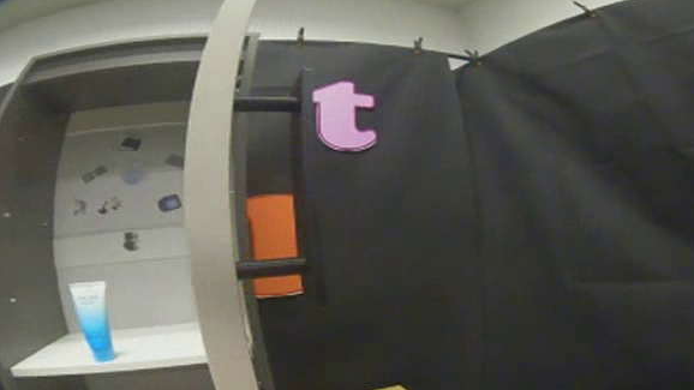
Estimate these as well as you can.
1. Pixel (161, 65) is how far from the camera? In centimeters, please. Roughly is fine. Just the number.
66
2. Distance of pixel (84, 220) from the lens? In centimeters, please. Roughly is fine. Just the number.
72
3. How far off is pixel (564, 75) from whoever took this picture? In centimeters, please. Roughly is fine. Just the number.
92
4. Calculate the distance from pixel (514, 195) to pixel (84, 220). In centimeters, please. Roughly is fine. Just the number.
109
